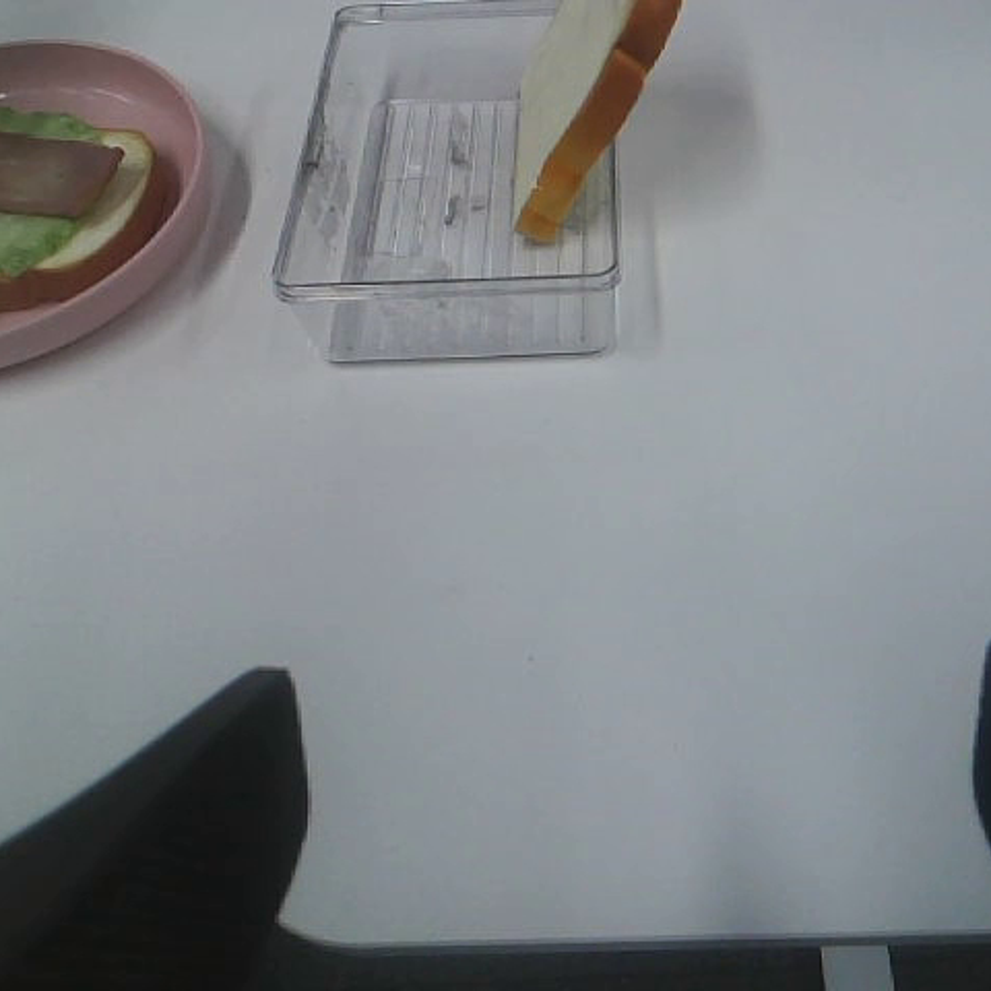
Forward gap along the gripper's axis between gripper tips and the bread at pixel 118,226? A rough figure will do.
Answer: Approx. 14 inches
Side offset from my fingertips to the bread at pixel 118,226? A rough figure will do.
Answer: Left by 8 inches
